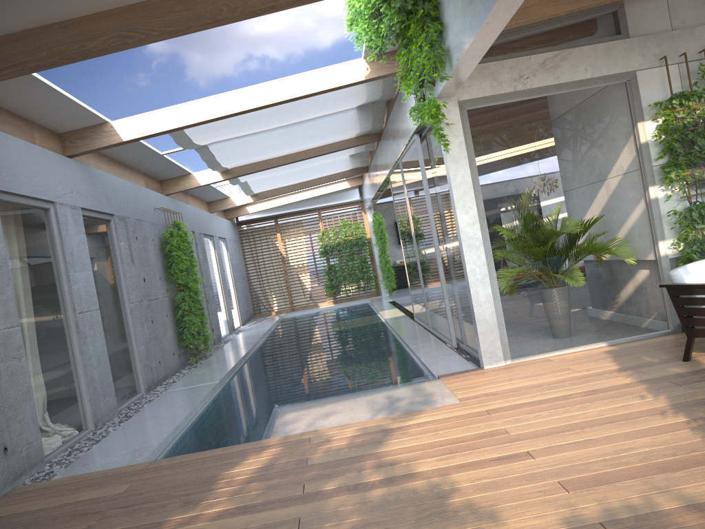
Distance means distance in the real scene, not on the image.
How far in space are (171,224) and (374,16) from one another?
6289 millimetres

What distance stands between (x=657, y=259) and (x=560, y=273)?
100 cm

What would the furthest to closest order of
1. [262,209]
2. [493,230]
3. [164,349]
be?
[262,209] > [164,349] > [493,230]

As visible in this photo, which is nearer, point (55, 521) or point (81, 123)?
point (55, 521)

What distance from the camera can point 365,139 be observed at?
11.5 m

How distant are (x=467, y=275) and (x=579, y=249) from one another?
1.17 m

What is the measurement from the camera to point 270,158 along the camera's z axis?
11.4 metres

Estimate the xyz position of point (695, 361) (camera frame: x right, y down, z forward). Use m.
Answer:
(2.76, 0.78, 4.91)

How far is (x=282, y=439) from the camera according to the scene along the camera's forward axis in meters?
4.84

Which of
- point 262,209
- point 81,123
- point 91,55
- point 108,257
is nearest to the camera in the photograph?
point 91,55

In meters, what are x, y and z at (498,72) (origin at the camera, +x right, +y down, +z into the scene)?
(1.44, -1.89, 6.03)

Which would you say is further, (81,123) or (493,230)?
(81,123)

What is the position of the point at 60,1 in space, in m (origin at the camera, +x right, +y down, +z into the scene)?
(-2.05, -1.86, 4.30)

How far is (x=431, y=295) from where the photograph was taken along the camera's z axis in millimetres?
8729

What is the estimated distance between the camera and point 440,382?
5.83m

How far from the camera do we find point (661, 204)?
20.1 ft

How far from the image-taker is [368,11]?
5635 millimetres

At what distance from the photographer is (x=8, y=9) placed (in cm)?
424

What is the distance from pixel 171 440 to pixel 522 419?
3.35 m

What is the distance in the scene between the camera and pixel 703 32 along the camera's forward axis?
6092mm

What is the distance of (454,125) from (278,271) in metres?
14.1

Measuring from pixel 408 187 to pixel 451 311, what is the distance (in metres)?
2.16

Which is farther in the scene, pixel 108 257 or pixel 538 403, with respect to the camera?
pixel 108 257
